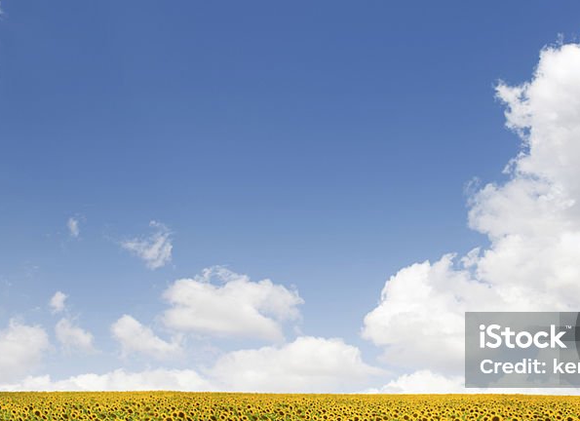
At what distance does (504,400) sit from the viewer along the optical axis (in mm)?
42326

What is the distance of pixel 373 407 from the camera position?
83.4 feet

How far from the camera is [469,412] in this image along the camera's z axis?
2277 centimetres

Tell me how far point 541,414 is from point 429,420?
374 centimetres

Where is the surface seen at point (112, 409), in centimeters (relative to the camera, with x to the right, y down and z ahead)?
(-579, 660, 2459)

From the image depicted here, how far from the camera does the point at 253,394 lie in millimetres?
48872

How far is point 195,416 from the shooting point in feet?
65.6

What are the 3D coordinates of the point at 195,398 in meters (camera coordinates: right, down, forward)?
(-4.97, 10.05, 39.34)

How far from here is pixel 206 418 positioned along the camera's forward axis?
19.9 metres

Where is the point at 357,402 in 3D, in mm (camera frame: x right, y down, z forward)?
(3319, 9492, 35416)

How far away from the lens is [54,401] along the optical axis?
114 feet

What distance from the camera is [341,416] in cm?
1985

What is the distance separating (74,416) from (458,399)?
30.9 metres

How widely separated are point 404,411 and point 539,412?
4587 mm

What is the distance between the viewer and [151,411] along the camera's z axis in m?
23.0

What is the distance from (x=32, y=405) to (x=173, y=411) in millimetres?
7373
